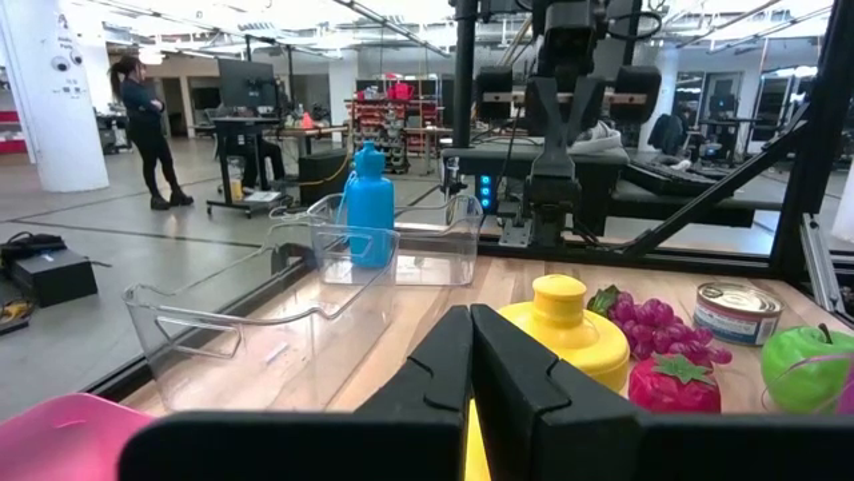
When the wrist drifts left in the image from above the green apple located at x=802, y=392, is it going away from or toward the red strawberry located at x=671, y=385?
toward
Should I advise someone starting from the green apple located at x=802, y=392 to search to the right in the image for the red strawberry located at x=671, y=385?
no
